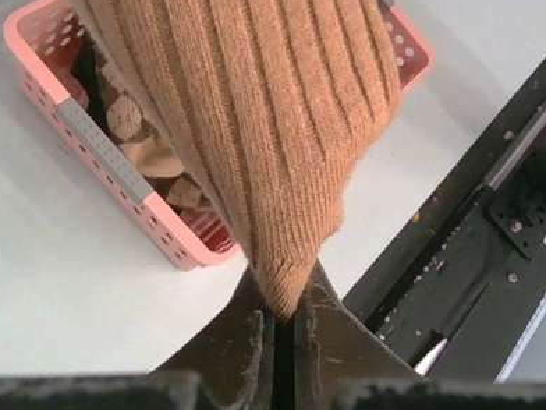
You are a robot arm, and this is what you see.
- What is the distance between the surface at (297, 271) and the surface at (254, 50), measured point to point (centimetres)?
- 3.9 cm or so.
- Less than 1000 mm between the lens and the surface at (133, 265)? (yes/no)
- yes
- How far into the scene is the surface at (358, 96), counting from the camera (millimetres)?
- Maybe 105 mm.
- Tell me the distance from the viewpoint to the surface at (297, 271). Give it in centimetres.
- About 10.8 cm from the camera.
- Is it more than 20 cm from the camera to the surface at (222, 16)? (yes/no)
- no
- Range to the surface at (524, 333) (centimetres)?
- The depth is 57.5 cm.
